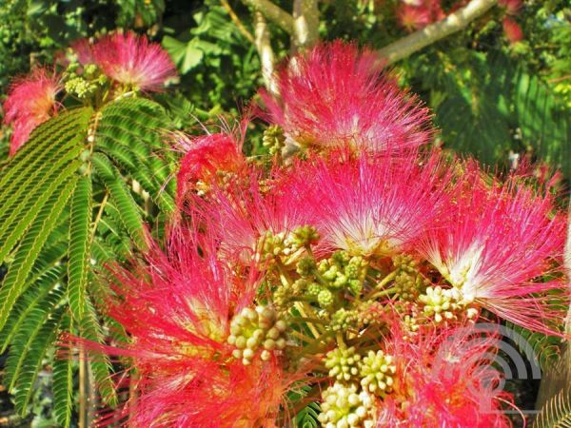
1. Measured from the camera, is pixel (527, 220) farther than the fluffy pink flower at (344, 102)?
no
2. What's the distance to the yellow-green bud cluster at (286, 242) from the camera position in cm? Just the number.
32.6
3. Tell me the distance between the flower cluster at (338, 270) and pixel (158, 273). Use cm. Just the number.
6.5
